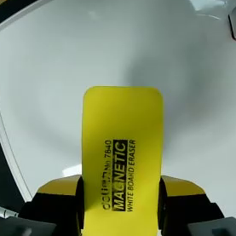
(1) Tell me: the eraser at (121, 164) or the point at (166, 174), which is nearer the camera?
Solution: The eraser at (121, 164)
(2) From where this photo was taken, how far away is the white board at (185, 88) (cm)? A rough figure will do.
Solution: 20 cm
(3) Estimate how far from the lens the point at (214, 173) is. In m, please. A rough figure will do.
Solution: 0.20 m
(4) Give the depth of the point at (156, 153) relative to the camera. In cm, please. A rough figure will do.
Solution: 9 cm
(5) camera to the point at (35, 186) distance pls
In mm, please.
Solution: 221 mm
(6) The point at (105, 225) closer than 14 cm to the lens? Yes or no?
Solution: Yes
